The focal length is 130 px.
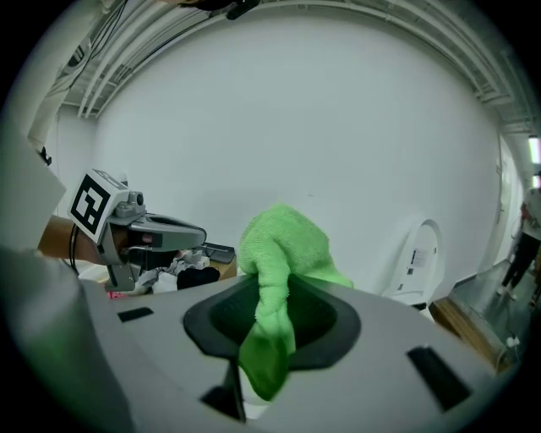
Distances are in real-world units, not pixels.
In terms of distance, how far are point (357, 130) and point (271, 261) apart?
73.2cm

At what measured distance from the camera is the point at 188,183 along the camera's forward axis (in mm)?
705

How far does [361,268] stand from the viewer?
0.62 metres

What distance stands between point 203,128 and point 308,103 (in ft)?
1.99

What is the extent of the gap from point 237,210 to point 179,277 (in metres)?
0.42

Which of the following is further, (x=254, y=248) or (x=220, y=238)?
(x=220, y=238)

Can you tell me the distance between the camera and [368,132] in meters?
0.49

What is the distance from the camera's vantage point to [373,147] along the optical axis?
498mm

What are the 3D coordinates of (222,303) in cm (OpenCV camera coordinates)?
(-2.8, 5.0, 6.1)

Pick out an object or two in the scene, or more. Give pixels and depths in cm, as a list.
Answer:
- cloth [283,246]: 10.4 cm

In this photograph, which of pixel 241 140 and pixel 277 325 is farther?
pixel 241 140

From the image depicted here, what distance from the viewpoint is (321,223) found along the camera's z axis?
0.62 metres

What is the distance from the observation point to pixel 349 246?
0.61m

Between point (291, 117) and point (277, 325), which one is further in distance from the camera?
point (291, 117)

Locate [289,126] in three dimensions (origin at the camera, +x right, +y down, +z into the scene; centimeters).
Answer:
(8.0, -42.7, 55.2)

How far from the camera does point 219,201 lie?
691 mm

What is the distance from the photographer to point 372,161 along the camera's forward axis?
1.684 feet

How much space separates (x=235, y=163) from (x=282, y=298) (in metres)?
0.67
